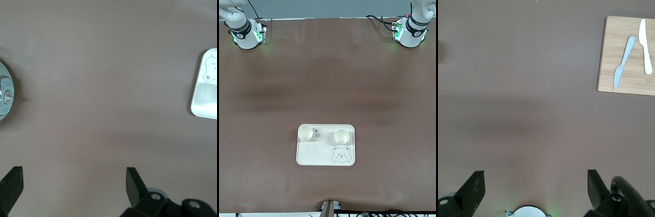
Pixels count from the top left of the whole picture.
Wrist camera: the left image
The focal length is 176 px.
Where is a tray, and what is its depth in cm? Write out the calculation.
Position in the image: (206, 96)
Edge pixels: (209, 49), (209, 118)
Size in pixels = 118 - 49 = 69 px
Actual size ≈ 22.3 cm
Distance from the camera = focal length × actual size / size in pixels = 176 × 22.3 / 69 = 56.9 cm
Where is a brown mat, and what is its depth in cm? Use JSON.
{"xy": [75, 181], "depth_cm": 64.0}
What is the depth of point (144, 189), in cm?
11.5
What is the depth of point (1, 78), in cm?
49.7
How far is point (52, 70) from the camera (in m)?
0.587
